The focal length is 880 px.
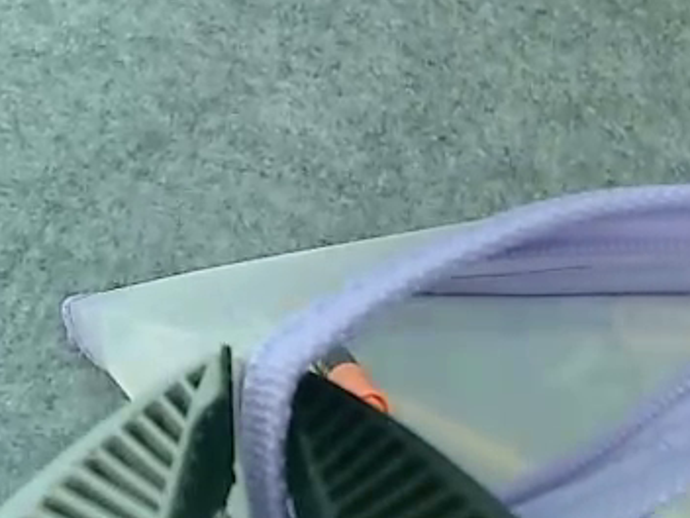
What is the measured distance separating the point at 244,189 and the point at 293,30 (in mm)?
72

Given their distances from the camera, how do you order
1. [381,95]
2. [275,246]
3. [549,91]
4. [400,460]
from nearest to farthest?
[400,460]
[275,246]
[381,95]
[549,91]

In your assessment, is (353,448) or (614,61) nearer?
(353,448)

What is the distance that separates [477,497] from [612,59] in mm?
343

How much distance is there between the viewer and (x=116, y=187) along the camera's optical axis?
312mm

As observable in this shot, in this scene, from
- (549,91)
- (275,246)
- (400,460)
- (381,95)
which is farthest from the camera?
(549,91)

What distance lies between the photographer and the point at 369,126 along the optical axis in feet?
1.16

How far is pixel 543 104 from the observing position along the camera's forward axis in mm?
385

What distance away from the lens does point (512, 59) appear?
385 millimetres

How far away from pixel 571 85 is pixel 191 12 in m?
0.17

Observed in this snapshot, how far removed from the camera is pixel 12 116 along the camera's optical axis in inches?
12.03

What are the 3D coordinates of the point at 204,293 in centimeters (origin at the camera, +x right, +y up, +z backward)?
(-5.0, -1.2, -31.3)

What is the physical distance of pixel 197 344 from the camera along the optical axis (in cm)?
30.8

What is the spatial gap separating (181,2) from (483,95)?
0.13 metres

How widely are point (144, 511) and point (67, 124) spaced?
24.0 centimetres

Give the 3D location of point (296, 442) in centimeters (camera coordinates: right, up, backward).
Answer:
(-0.6, -2.4, -11.6)

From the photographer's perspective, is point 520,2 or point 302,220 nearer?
point 302,220

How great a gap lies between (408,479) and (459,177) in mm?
267

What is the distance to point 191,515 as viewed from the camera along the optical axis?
4.08 inches

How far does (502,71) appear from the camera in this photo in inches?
15.01

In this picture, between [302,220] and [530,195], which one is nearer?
[302,220]

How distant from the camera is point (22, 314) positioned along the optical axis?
0.29m

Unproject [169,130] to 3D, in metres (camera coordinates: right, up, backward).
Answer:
(-0.065, 0.048, -0.324)
